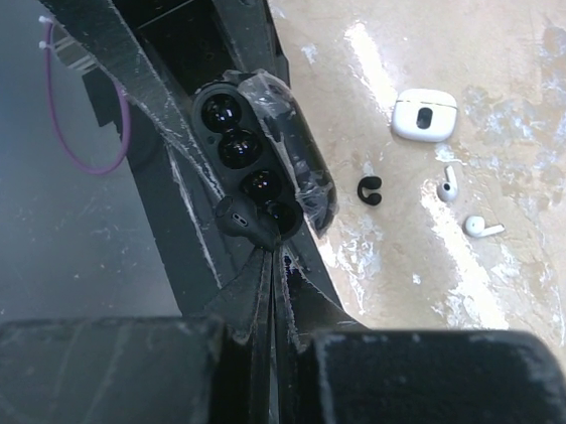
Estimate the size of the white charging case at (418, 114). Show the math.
Actual size: about 5.1 cm
Edge pixels: (394, 111), (455, 119)
Size in the image = sqrt((455 - 394)^2 + (119 - 111)^2) = 62 px
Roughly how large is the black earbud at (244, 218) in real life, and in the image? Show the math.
Actual size: about 2.3 cm
Edge pixels: (215, 208), (278, 231)
Size in the image = sqrt((278 - 215)^2 + (231 - 208)^2) = 67 px
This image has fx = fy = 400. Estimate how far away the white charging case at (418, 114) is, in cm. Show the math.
Distance = focal length * actual size / size in the image = 400 * 5.1 / 62 = 32.9 cm
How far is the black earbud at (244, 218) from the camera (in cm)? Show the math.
Distance = focal length * actual size / size in the image = 400 * 2.3 / 67 = 13.7 cm
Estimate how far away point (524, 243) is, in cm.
33.6
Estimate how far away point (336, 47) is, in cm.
38.6
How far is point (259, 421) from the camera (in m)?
0.07
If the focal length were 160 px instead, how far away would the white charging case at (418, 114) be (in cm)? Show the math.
Distance = focal length * actual size / size in the image = 160 * 5.1 / 62 = 13.2 cm
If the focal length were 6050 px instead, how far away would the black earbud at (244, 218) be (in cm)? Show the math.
Distance = focal length * actual size / size in the image = 6050 * 2.3 / 67 = 207.7 cm
